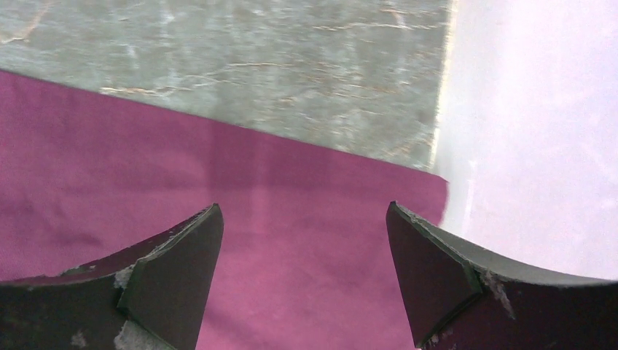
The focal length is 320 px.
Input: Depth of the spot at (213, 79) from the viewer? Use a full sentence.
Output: The estimated depth of the spot at (213, 79) from the camera is 18.1 centimeters.
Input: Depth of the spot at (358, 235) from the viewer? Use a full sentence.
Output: The estimated depth of the spot at (358, 235) from the camera is 24.0 centimeters.
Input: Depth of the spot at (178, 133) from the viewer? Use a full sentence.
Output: The estimated depth of the spot at (178, 133) from the camera is 17.7 centimeters.
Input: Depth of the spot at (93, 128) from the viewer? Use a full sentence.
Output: The estimated depth of the spot at (93, 128) from the camera is 16.0 centimeters.
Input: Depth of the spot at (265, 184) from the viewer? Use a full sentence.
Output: The estimated depth of the spot at (265, 184) from the camera is 20.3 centimeters.
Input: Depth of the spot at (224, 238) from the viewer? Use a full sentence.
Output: The estimated depth of the spot at (224, 238) from the camera is 19.8 centimeters.
